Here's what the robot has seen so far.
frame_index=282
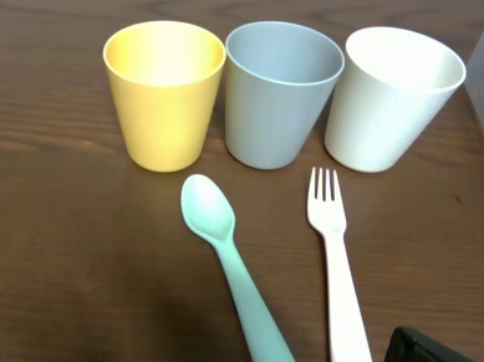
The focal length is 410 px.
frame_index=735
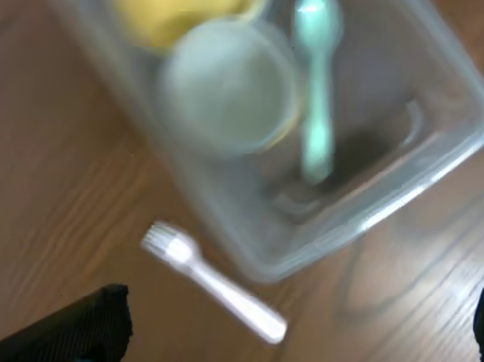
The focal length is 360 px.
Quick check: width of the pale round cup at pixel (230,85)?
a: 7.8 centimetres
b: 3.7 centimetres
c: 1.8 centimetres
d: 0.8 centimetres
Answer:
a
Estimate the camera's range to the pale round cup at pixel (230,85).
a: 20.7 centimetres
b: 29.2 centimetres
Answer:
a
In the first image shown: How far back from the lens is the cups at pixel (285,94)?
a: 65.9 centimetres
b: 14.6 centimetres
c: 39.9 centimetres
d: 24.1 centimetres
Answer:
d
